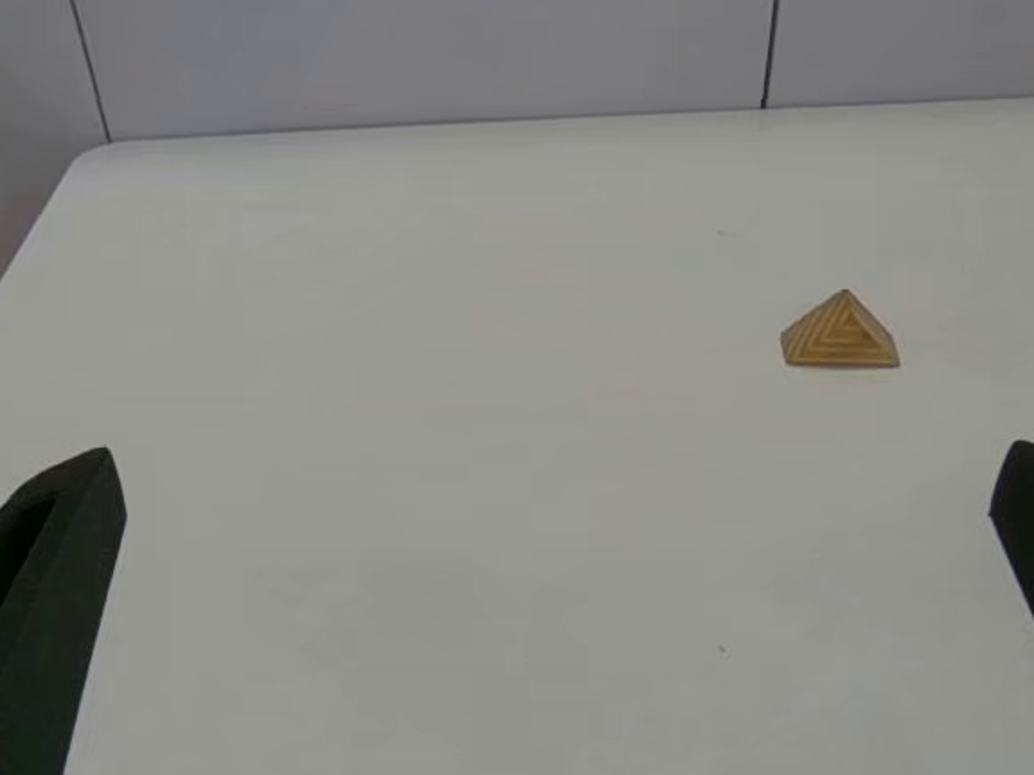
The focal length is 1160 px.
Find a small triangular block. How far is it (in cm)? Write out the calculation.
Pixel: (837, 338)
Edges: (786, 329), (885, 329)
Apparent size = 885 - 786 = 99 px
Actual size ~ 4.1 cm
Distance = focal length * actual size / apparent size = 1160 * 4.1 / 99 = 48.0 cm
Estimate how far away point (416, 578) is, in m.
0.408
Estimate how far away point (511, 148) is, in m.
0.671
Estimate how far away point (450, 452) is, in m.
0.461
